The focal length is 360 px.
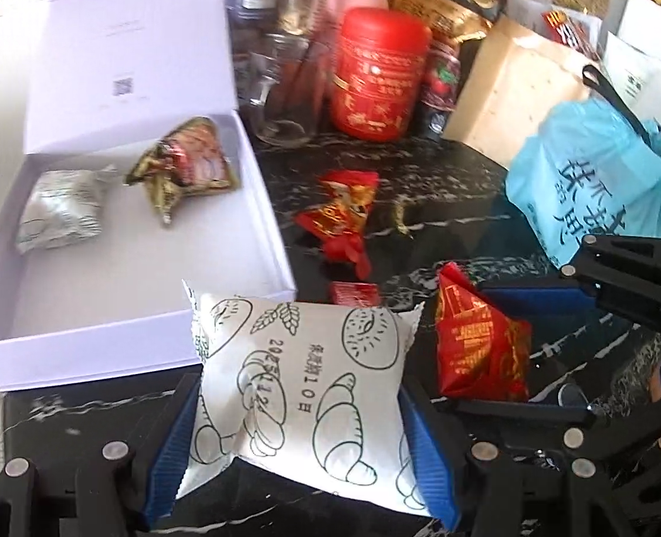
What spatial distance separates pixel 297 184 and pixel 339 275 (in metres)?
0.115

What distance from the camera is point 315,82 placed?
35.7 centimetres

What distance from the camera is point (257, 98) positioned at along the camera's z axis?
0.298 metres

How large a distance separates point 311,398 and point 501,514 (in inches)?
2.21

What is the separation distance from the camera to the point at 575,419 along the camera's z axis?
0.090 m

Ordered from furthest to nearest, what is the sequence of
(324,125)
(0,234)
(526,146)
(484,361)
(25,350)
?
(324,125) → (526,146) → (0,234) → (25,350) → (484,361)

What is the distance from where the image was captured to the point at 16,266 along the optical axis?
0.704 ft

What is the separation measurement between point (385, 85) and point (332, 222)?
0.186 m

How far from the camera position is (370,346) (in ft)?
0.347

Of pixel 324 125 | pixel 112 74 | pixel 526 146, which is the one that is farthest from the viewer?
pixel 324 125

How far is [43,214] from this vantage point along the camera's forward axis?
0.734ft

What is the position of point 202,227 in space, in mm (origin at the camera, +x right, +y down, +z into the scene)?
(-106, -35, 285)

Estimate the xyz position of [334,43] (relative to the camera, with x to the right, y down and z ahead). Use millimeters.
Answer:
(10, -280, 386)

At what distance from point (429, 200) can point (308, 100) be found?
6.71 inches

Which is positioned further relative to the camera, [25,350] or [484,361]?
[25,350]

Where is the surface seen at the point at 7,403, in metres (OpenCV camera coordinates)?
(-0.226, 0.094, 0.163)

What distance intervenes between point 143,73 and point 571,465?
0.408 meters

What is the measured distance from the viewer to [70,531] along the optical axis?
127 millimetres

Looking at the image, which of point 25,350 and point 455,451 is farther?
point 25,350

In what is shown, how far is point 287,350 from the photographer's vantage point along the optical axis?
9.8 cm

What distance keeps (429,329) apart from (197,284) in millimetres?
174

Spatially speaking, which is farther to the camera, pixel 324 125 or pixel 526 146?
pixel 324 125

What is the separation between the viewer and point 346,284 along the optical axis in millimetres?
265
